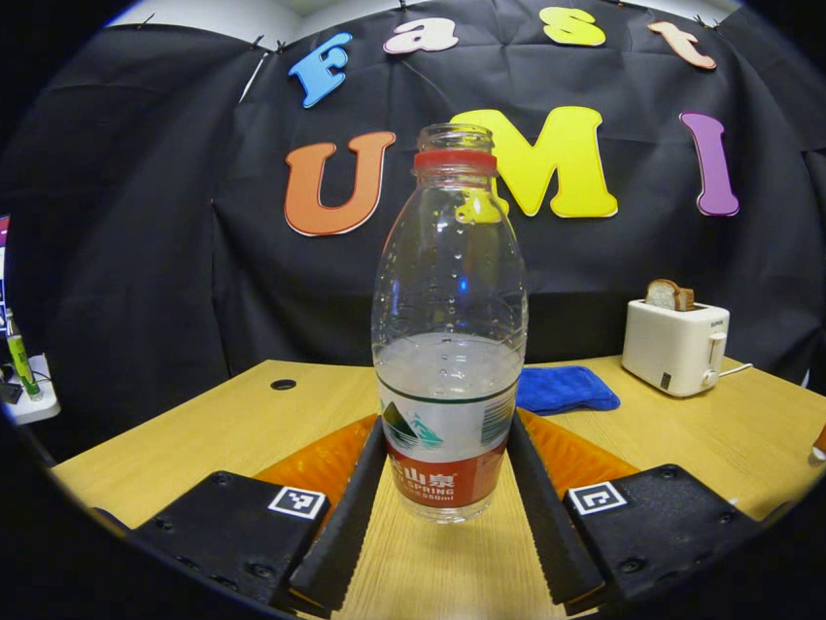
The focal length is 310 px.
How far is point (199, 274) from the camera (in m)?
0.59
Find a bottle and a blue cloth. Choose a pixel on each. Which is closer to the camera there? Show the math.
Bottle: at (449, 315), depth ≈ 9.3 cm
Blue cloth: at (562, 388), depth ≈ 42.6 cm
Compare the depths: 9.3 < 42.6
Closer: bottle
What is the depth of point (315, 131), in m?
0.64
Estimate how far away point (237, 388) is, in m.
0.45
